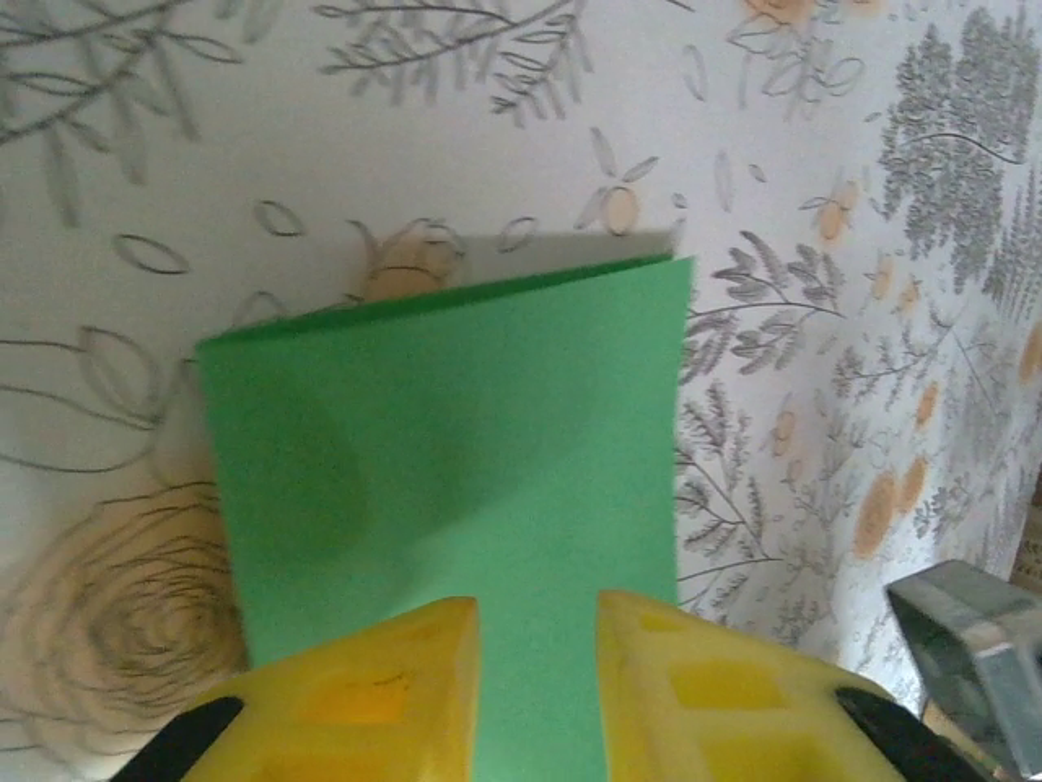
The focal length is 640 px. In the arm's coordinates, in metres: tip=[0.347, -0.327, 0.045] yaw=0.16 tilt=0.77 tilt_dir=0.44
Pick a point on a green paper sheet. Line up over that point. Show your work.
Green paper sheet: pixel (468, 440)
Going straight down, the gripper lands at: (450, 567)
Error right in the image ≈ 0.005 m
Error up in the image ≈ 0.023 m
Image right, in the arm's axes = (cos(yaw), sin(yaw)) = (cos(0.16), sin(0.16)) = (0.987, 0.159)
Image up, in the arm's axes = (-sin(yaw), cos(yaw)) = (-0.159, 0.987)
Move = error right × image right + error up × image up = 0.005 × (0.987, 0.159) + 0.023 × (-0.159, 0.987) = (0.001, 0.023) m
Target = tip + move = (0.347, -0.327) + (0.001, 0.023) = (0.348, -0.304) m
Distance to move = √(0.001² + 0.023²) = 0.023 m
Lined up already (within 0.02 m)? 0.023 ≥ 0.02, so no
